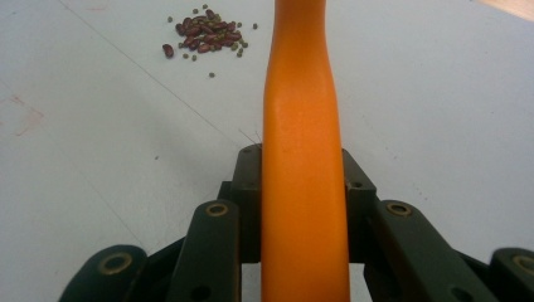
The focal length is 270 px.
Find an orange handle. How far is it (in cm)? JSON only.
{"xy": [305, 247], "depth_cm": 6.9}
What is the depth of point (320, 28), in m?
0.09
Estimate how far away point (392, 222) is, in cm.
6.6
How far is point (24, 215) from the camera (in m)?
0.18
